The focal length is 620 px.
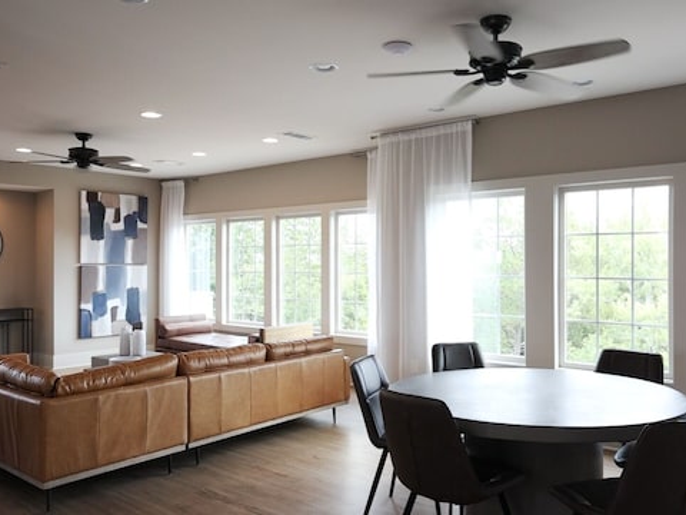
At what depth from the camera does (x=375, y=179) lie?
6.64 m

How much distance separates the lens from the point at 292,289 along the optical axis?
26.6 feet

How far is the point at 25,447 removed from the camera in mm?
3675

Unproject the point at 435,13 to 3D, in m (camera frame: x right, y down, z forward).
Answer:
(0.49, -1.28, 3.26)

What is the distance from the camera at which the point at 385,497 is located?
3.86 metres

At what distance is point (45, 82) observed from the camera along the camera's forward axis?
452 centimetres

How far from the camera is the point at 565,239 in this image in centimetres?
531

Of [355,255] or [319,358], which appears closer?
[319,358]

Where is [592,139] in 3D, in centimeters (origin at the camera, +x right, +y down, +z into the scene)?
(204, -96, 505)

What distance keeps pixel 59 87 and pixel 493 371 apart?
3.73m

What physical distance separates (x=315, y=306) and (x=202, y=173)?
2754mm

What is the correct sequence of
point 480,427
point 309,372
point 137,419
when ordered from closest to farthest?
point 480,427, point 137,419, point 309,372

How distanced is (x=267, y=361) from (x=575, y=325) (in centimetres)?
261

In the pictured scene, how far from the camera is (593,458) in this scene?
3.08m

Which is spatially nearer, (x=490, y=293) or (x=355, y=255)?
(x=490, y=293)

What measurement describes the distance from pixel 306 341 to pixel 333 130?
2118 mm

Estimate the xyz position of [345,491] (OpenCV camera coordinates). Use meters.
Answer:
(0.01, 1.49, 3.97)

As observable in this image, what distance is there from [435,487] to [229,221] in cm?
665

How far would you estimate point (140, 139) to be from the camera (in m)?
6.60

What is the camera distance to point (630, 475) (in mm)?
2297

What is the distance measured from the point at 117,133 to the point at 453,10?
13.8ft

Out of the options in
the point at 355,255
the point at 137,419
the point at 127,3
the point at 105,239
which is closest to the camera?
the point at 127,3

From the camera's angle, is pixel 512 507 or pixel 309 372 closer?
pixel 512 507
